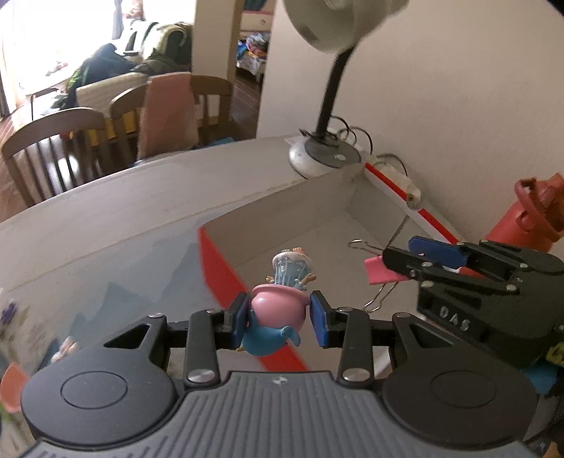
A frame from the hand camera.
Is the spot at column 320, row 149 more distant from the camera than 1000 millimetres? no
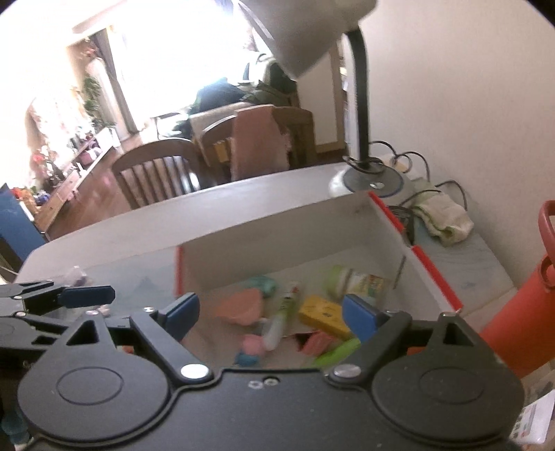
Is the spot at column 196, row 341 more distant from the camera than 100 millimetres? yes
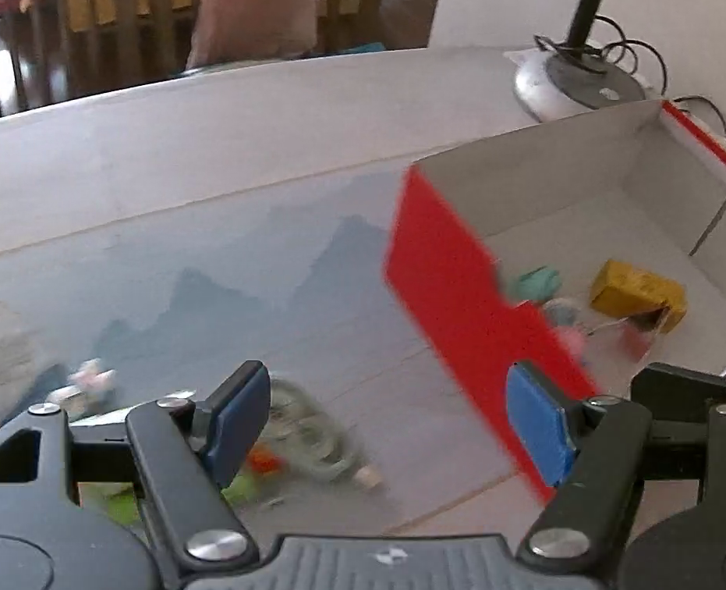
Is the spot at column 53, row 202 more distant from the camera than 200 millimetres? yes
